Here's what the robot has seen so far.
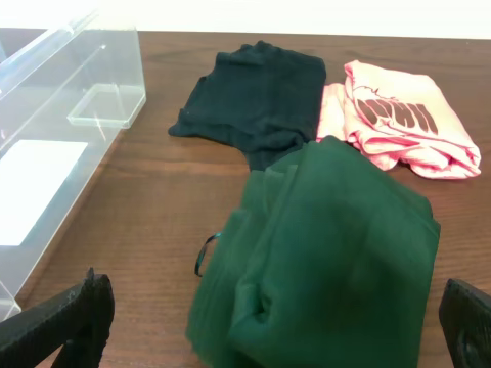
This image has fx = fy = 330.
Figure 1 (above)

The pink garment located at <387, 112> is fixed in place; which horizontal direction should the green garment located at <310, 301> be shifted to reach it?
Right
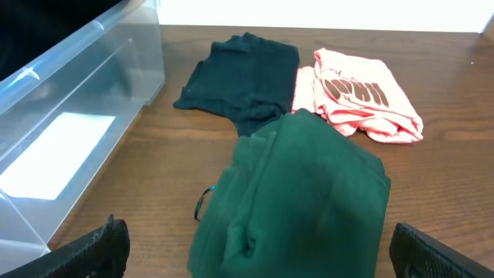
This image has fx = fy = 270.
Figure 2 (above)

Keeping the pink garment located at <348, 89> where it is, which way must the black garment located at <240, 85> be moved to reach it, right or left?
Right
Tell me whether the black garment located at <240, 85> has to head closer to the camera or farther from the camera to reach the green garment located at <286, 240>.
Closer
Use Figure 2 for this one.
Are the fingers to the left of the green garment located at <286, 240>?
Yes
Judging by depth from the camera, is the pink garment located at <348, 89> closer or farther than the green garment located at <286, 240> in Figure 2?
Farther
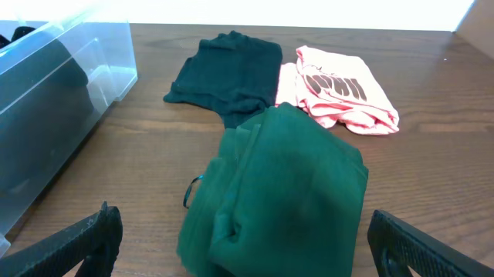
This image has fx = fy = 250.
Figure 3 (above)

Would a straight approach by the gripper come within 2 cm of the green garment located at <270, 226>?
No
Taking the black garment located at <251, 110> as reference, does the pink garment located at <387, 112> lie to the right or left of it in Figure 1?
Right
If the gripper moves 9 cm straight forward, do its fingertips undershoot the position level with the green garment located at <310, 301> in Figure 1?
No
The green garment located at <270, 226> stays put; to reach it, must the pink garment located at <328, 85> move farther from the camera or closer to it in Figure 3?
Closer
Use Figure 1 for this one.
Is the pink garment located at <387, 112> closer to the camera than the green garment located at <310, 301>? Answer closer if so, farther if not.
Farther
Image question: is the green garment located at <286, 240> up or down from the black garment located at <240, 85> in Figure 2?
Down
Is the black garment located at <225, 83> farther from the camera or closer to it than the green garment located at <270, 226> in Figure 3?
Farther
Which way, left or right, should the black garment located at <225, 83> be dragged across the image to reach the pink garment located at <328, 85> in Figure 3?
Right
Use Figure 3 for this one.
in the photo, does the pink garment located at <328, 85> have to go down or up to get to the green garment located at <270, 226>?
Down
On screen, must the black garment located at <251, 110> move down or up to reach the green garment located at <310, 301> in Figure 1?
Down
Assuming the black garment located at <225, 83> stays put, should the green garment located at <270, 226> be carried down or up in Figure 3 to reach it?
Up
